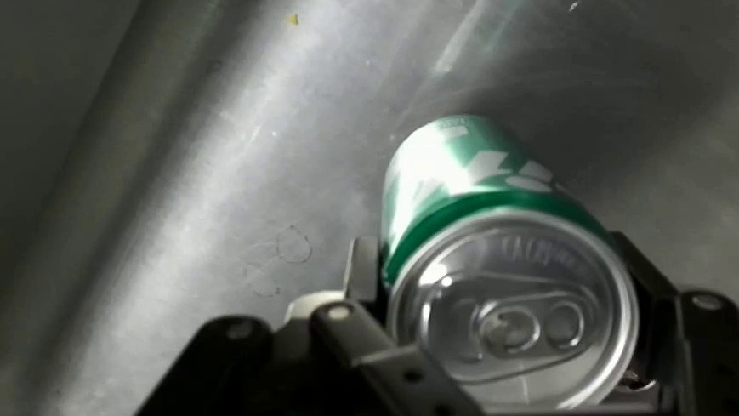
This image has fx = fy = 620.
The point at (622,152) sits 25.0 cm from the camera.
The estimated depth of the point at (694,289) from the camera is 13.1 cm.
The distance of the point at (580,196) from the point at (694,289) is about 13.0 cm.
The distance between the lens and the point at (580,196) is 25.8 cm.
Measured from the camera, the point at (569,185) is 25.7 cm away.
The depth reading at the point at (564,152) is 25.2 cm.
